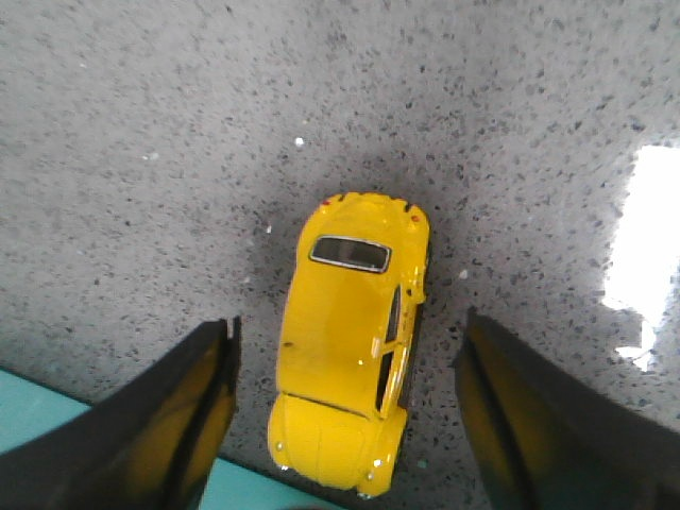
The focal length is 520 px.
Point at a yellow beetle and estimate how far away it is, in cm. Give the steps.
Position in the image: (357, 292)
Edge pixels: (327, 484), (371, 193)
Span in pixels = √((371 − 327)² + (484 − 193)²) = 294 px
Actual span ≈ 9.8 cm
Depth = focal length × actual span ÷ span in pixels = 520 × 9.8 ÷ 294 = 17.3 cm
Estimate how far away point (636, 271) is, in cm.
17.0
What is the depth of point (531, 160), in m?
0.18
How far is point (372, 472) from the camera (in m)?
0.17
